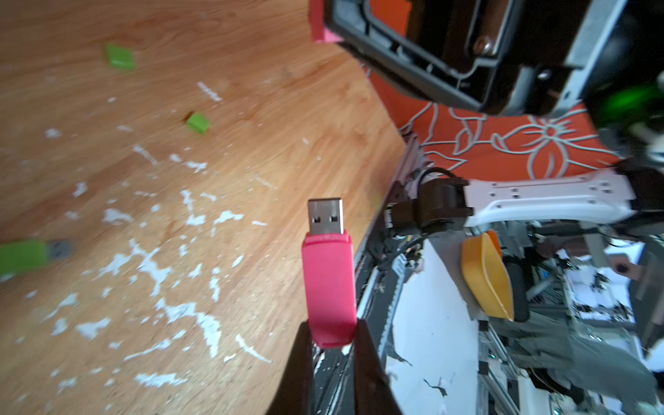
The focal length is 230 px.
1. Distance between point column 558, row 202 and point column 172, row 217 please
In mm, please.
About 509 millimetres, straight-line.
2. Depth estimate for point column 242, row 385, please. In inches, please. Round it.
Its depth is about 9 inches.
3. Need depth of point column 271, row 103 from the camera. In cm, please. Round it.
It's about 34 centimetres away.
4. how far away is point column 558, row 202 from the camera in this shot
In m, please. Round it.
I'd say 0.35 metres.
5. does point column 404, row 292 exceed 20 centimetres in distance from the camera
Yes.
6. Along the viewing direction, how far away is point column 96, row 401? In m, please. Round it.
Maybe 0.16 metres.
